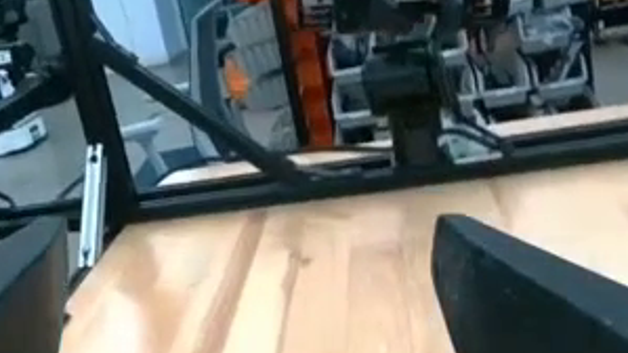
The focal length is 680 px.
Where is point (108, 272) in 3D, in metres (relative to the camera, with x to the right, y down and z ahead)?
(-0.218, 0.102, 0.702)

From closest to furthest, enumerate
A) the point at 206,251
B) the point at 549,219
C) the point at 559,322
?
the point at 559,322
the point at 549,219
the point at 206,251

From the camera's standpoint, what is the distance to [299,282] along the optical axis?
2.036 ft

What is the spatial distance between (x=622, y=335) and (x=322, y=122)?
283.4 centimetres

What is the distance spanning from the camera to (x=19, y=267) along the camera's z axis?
8.0 centimetres

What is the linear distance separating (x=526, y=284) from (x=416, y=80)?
26.55 inches

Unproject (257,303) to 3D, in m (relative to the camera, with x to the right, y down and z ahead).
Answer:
(-0.051, 0.109, 0.594)

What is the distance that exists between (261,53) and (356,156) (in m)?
2.122

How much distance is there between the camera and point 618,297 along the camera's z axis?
84mm

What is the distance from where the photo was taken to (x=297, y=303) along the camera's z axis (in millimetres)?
585

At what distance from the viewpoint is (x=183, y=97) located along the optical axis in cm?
77.5

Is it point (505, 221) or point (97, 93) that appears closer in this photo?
point (505, 221)

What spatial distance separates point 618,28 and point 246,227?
3.569 metres

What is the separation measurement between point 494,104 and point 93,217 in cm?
186.6

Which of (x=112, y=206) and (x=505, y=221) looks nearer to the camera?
(x=505, y=221)

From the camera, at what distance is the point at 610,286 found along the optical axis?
3.42 inches

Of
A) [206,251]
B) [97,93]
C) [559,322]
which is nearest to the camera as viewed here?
[559,322]

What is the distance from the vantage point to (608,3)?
7.911 feet

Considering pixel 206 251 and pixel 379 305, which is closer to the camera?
pixel 379 305

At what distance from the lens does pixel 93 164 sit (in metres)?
0.782

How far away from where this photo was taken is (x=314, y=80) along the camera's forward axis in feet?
9.333

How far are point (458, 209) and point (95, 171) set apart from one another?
405 mm

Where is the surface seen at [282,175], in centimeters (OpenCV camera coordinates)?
(-4.0, -0.2, 80.2)
